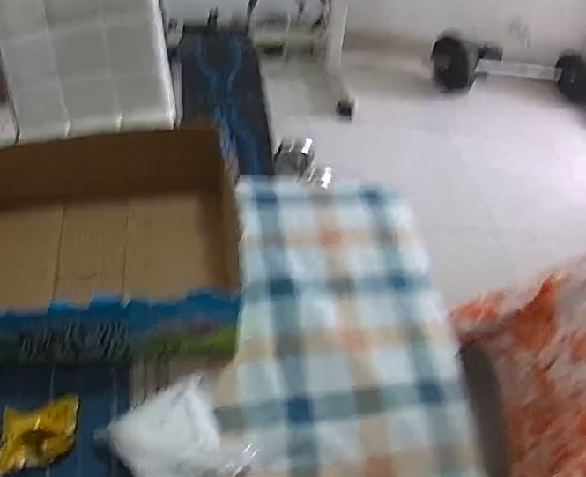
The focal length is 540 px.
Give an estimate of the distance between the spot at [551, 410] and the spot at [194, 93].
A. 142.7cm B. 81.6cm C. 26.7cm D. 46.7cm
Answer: A.
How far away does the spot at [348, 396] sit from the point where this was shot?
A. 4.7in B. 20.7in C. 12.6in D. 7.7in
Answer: B.
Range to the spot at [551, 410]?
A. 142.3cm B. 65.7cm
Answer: B.
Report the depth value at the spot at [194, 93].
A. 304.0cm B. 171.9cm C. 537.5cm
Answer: B.
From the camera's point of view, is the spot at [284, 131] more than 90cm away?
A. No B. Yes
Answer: B.
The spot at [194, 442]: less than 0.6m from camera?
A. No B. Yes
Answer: B.
